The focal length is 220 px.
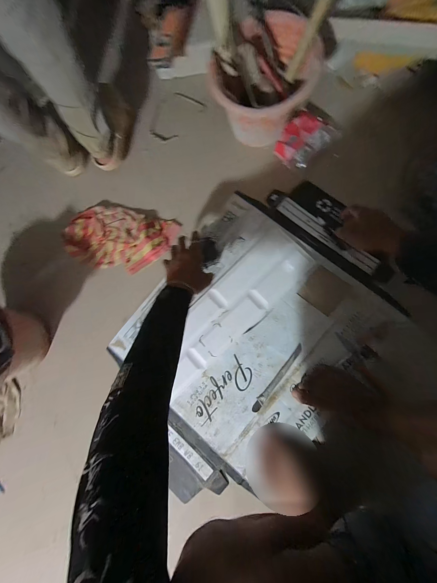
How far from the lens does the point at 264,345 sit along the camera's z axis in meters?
0.57

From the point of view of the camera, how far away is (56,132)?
0.58 meters

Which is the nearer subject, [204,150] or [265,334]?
[265,334]

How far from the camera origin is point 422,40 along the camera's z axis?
1.567 feet

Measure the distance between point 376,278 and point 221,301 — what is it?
0.40m

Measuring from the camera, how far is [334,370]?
21.02 inches

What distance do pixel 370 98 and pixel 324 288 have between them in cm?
54.3

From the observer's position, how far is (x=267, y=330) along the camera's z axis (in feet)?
1.87

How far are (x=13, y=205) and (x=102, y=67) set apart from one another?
22.54 inches

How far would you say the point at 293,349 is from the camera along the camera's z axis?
1.828 feet

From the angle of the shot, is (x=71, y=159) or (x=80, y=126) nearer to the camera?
(x=80, y=126)

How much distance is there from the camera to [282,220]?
1.941ft

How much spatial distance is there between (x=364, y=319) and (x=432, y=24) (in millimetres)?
641

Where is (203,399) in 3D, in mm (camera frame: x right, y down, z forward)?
(-40, 282, 567)

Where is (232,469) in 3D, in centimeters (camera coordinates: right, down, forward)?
(3.5, 44.0, 53.6)

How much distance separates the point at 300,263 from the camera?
56.5 cm

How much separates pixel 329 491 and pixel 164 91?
3.702ft

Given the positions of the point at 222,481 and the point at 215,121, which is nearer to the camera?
the point at 222,481

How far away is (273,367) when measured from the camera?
55.6cm

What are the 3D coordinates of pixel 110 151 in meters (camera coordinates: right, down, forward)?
(-0.300, -0.387, 0.599)

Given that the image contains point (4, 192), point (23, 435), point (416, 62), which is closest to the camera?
point (416, 62)

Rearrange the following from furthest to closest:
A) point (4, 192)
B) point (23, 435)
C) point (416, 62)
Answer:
point (4, 192)
point (23, 435)
point (416, 62)

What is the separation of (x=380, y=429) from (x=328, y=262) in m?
0.39
